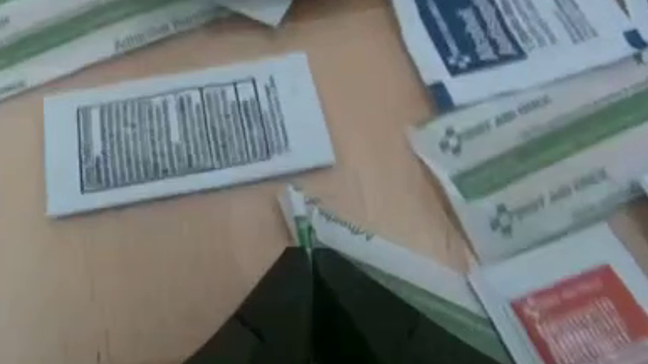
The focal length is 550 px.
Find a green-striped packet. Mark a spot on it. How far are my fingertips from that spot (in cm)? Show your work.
Where the fingertips would meet: at (312, 268), depth ≈ 10.9 cm
Green-striped packet: at (539, 156), depth ≈ 11.6 cm
Forward = object depth - fingertip depth = 11.6 - 10.9 = 0.7 cm
Right of the fingertips ≈ 4.9 cm
Down from the fingertips ≈ -2.3 cm
Straight-line distance = sqrt(forward^2 + right^2 + down^2) = sqrt(0.7^2 + 4.9^2 + (-2.3)^2) = 5.5 cm
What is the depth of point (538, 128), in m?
0.118
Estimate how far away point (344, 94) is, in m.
0.126
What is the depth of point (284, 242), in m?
0.115
